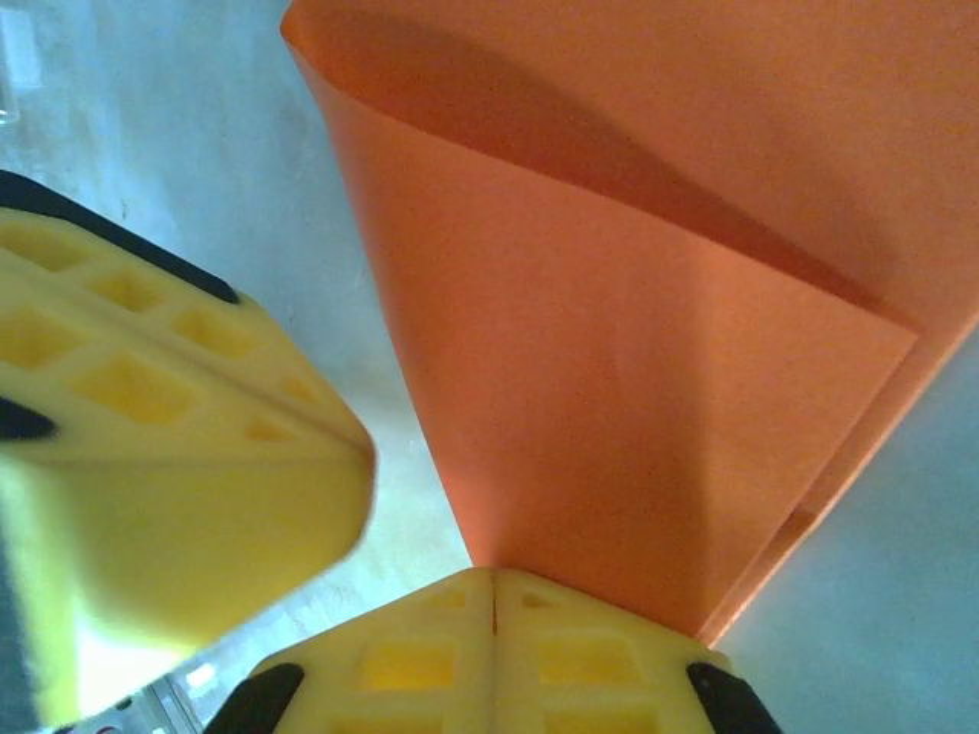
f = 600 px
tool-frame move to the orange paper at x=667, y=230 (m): 0.02 to the right, 0.06 up, 0.01 back
